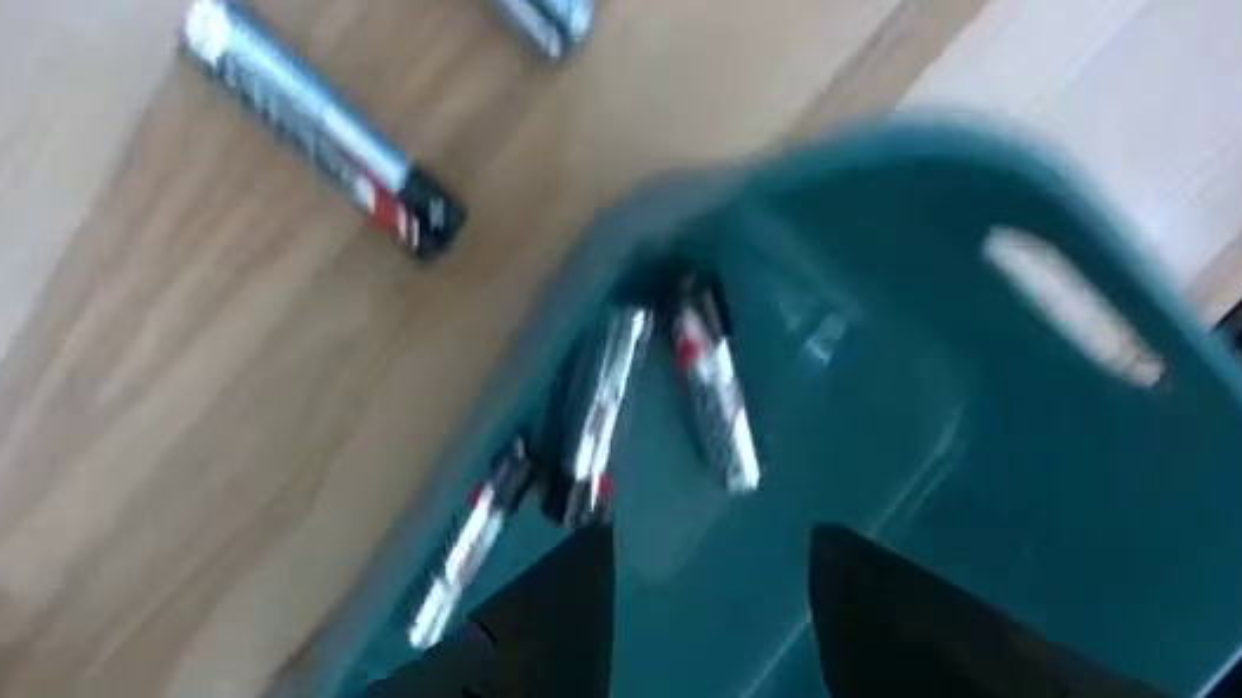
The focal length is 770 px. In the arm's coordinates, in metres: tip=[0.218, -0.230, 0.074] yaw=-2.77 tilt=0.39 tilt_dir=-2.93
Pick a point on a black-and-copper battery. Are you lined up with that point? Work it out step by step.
Black-and-copper battery: pixel (602, 366)
Where the gripper would land: (566, 403)
Gap right in the image ≈ 0.008 m
Gap up in the image ≈ 0.008 m
Image right, in the arm's axes = (cos(yaw), sin(yaw)) = (cos(-2.77), sin(-2.77)) = (-0.932, -0.363)
Image up, in the arm's axes = (-sin(yaw), cos(yaw)) = (0.363, -0.932)
Move = gap right × image right + gap up × image up = 0.008 × (-0.932, -0.363) + 0.008 × (0.363, -0.932) = (-0.005, -0.010) m
Target = tip + move = (0.218, -0.230) + (-0.005, -0.010) = (0.213, -0.240) m
Distance to move = √((-0.005)² + (-0.010)²) = 0.011 m
Lined up (within 0.02 m)? 0.011 < 0.02, so yes
